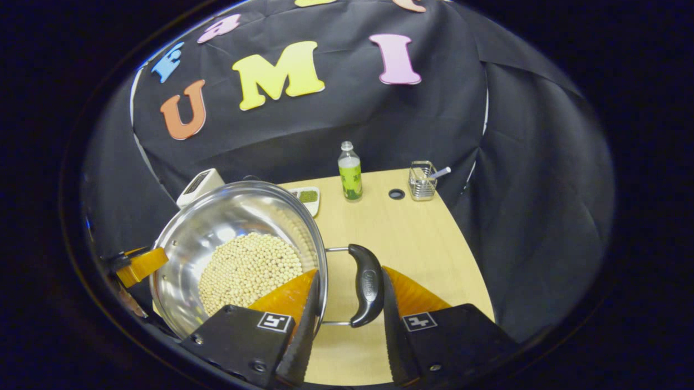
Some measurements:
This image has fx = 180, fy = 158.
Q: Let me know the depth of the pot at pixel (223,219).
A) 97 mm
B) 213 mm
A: B) 213 mm
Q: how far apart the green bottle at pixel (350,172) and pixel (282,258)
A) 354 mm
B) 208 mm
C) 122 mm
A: A) 354 mm
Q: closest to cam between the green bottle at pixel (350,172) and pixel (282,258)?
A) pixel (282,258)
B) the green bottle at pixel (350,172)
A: A) pixel (282,258)
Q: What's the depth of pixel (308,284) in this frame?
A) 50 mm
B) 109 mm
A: B) 109 mm
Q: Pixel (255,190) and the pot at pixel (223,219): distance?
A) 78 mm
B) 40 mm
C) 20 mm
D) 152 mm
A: A) 78 mm
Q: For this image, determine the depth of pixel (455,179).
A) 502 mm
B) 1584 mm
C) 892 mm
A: C) 892 mm
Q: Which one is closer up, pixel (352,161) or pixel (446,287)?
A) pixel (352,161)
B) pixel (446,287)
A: B) pixel (446,287)
